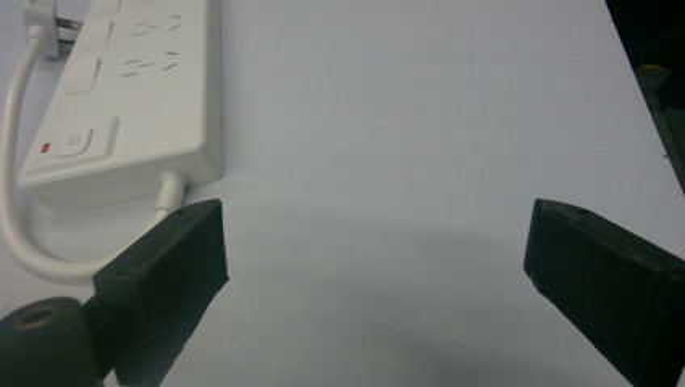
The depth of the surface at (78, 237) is 16.8 centimeters.
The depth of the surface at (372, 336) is 13.2 centimeters.
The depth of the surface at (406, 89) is 21.5 centimeters.
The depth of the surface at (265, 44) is 25.6 centimeters.
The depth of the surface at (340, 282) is 14.5 centimeters.
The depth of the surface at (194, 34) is 22.6 centimeters.
